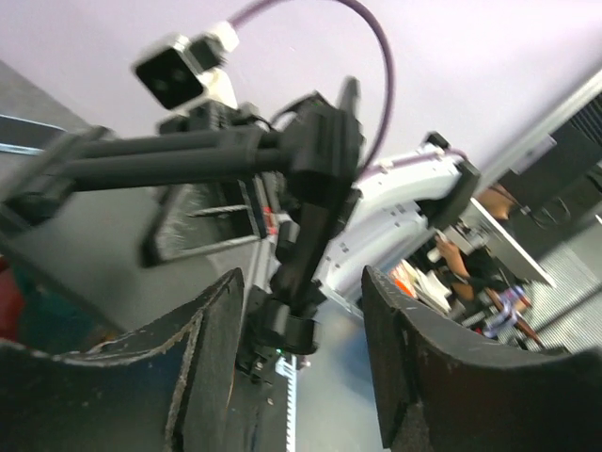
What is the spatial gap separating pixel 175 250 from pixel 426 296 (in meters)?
1.274

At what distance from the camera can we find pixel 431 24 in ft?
2.324

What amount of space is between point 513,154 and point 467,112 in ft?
0.511

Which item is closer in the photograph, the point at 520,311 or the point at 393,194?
the point at 393,194

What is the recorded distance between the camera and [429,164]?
49.4 centimetres

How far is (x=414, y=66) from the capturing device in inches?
29.25

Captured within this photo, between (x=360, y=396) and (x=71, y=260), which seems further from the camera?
(x=360, y=396)

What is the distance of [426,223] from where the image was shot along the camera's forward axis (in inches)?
22.82

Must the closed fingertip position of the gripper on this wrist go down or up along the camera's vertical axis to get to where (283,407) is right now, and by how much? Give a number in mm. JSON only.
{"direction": "down", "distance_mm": 249}

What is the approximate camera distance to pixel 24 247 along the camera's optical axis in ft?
0.443

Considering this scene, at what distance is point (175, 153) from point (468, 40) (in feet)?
2.536

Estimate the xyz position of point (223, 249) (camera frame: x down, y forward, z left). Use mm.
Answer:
(14, 231, 52)

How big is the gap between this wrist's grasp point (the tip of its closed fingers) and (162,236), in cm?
8.3

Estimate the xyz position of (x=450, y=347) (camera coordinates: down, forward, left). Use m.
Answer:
(0.023, 0.071, -0.028)

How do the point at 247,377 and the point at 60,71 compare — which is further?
the point at 60,71

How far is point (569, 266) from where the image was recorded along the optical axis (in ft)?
11.458

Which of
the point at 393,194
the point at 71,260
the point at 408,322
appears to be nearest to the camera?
the point at 408,322

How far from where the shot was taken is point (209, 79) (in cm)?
27.3

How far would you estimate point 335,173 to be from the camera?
13.8 cm

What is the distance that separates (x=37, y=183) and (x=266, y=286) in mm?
640

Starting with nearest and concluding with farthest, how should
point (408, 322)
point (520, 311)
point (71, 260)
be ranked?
point (408, 322), point (71, 260), point (520, 311)

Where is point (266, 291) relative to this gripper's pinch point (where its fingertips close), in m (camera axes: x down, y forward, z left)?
(0.111, 0.595, 0.078)

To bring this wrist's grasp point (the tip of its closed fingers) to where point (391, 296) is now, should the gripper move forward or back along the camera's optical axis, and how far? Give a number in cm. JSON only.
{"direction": "back", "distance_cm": 4.2}

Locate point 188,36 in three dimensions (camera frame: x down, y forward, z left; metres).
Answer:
(-0.361, 0.691, 0.223)

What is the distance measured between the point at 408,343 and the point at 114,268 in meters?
0.142

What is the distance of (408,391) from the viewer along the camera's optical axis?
77 mm

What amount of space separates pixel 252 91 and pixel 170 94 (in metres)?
0.491
